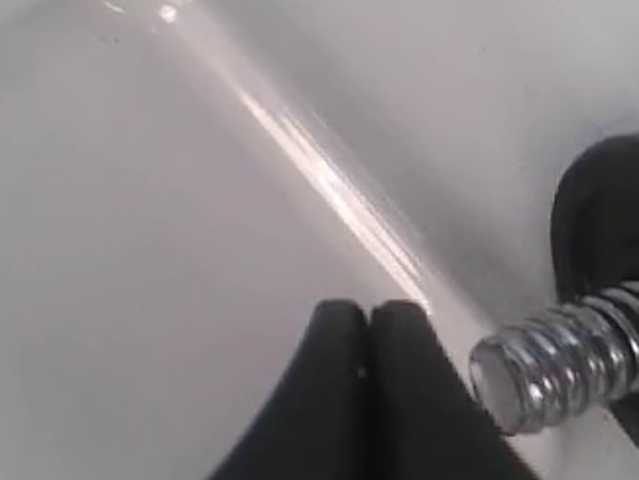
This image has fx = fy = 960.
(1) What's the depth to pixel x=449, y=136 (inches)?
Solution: 11.5 inches
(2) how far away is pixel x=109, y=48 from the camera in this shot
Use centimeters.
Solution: 26.4 centimeters
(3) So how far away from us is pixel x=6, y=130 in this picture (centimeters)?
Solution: 25.4 centimeters
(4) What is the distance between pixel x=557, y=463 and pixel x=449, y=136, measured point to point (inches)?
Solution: 3.9 inches
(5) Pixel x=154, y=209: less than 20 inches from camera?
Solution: yes
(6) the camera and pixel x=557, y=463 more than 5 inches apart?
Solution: yes
